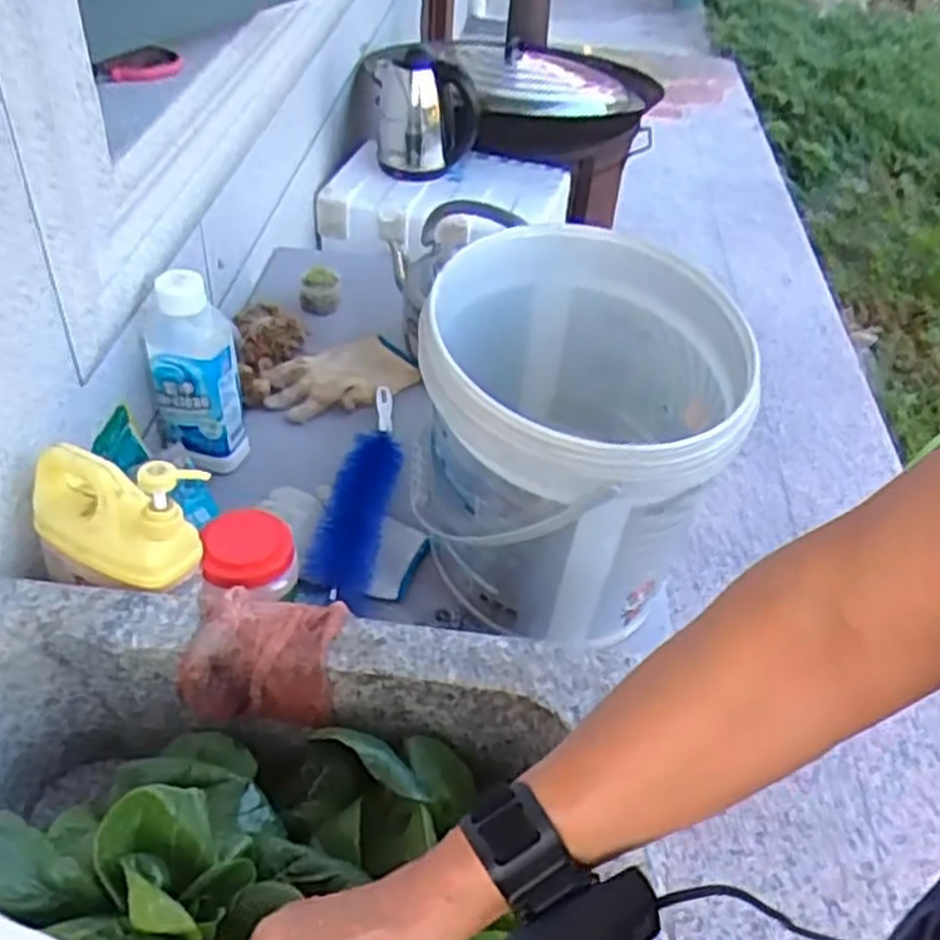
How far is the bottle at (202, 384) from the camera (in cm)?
97.0
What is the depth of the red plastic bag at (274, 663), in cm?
69.4
